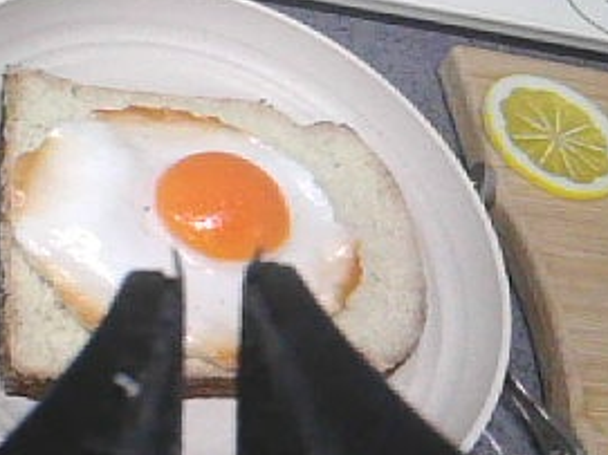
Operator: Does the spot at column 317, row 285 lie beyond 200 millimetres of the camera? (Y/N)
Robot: Y.
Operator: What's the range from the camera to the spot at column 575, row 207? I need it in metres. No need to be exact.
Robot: ~0.41 metres.
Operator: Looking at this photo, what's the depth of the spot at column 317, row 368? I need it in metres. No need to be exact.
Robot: ~0.10 metres.
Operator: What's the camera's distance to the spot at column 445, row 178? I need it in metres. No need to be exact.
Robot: ~0.37 metres.
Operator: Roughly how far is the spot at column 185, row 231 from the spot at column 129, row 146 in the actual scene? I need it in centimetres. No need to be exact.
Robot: ~3 centimetres.
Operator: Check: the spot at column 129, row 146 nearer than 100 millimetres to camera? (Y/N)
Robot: N.
